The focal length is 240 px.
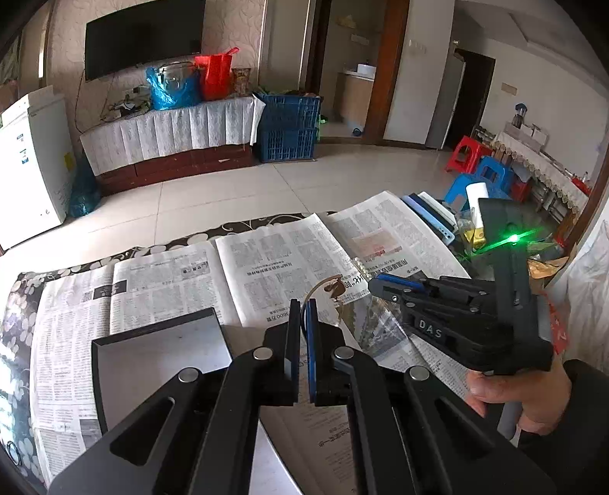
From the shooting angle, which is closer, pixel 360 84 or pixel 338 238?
pixel 338 238

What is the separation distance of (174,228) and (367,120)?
7.497 feet

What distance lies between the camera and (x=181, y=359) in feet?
0.74

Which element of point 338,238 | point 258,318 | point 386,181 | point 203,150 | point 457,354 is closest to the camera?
point 457,354

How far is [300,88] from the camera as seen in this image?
5.266 feet

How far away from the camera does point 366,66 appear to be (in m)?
2.21

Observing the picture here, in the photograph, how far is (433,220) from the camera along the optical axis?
0.44 metres

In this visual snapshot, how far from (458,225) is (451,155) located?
3.40 metres

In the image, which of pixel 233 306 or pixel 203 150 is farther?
pixel 203 150

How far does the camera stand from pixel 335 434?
0.19m

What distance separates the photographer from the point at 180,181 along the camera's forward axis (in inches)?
53.50

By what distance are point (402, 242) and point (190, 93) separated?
4.477 feet

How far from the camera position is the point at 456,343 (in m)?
0.12

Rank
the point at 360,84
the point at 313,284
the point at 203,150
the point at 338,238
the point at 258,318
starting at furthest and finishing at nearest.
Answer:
the point at 360,84 → the point at 203,150 → the point at 338,238 → the point at 313,284 → the point at 258,318

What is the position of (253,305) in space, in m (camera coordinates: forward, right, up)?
(0.295, -0.066, -0.074)

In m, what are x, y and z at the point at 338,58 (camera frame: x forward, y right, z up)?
(2.429, 0.472, 2.539)

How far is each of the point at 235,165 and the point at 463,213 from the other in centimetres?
143.4

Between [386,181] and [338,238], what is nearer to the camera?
[338,238]

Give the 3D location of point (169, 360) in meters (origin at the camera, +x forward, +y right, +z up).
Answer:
(0.221, -0.156, -0.130)

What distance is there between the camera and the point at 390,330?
28.9cm

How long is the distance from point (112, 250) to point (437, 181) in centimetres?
251.0

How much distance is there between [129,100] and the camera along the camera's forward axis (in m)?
1.08

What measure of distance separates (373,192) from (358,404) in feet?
5.24
